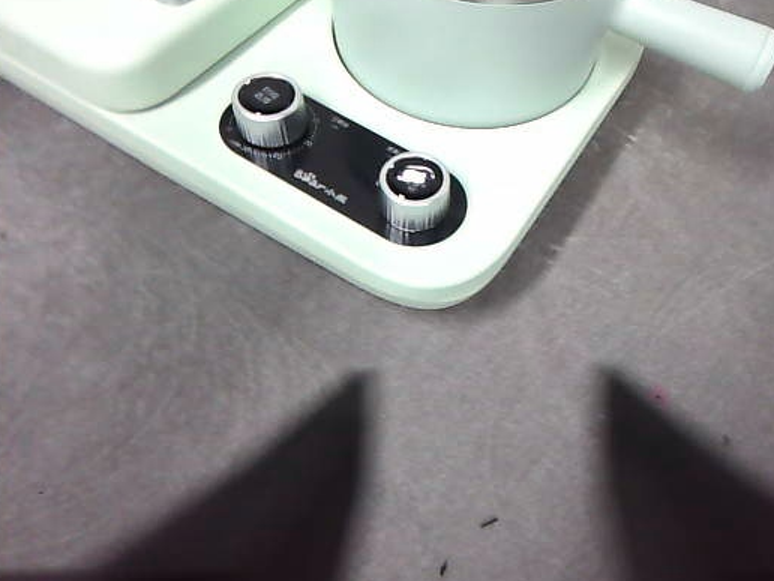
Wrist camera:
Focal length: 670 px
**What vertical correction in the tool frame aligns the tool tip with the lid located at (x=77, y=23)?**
Nudge it 1.8in up.

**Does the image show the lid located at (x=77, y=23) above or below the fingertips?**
In the image, the lid located at (x=77, y=23) is above the fingertips.

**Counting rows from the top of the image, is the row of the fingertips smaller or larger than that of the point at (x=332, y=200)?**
The row number is larger for the fingertips.

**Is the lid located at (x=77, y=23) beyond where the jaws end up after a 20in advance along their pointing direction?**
no

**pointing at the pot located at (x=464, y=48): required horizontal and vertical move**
Move 0.3in to the left and 1.4in up.

